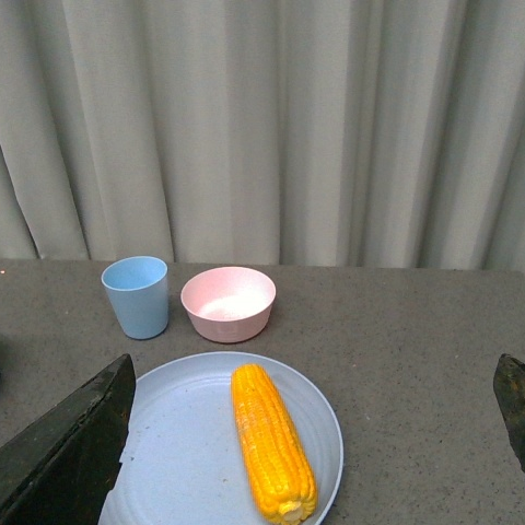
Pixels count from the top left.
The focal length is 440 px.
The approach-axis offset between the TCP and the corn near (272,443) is 16.0 cm.
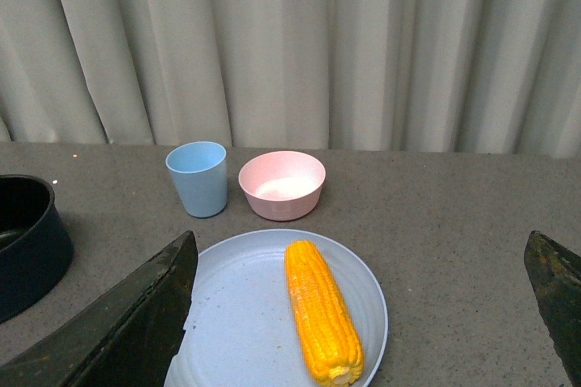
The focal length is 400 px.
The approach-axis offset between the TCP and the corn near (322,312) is 15.8 cm.
